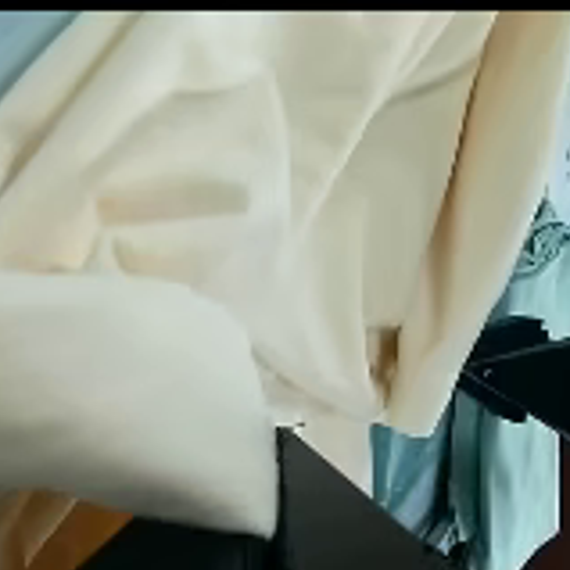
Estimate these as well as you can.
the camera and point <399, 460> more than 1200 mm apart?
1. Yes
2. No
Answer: 2. No
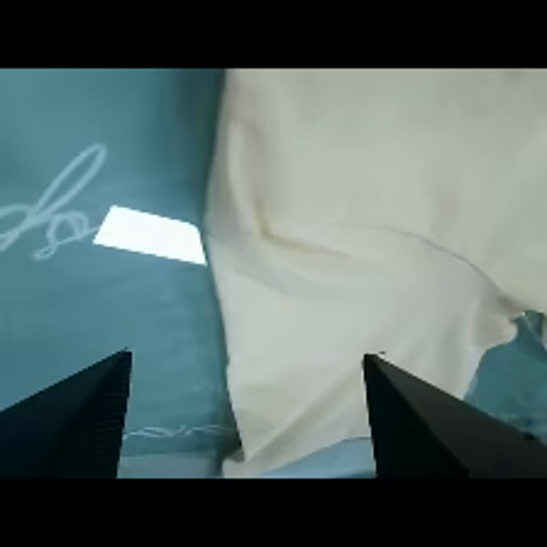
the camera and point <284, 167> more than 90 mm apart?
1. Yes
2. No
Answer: 1. Yes
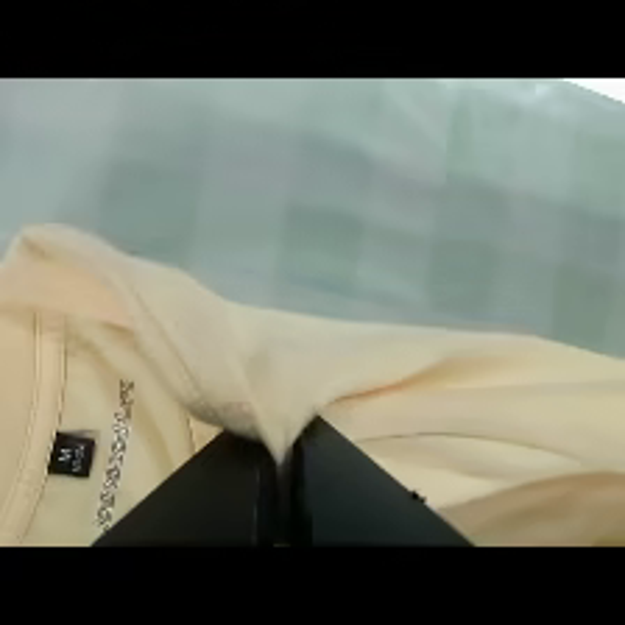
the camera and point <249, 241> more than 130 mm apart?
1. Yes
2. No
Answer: 1. Yes
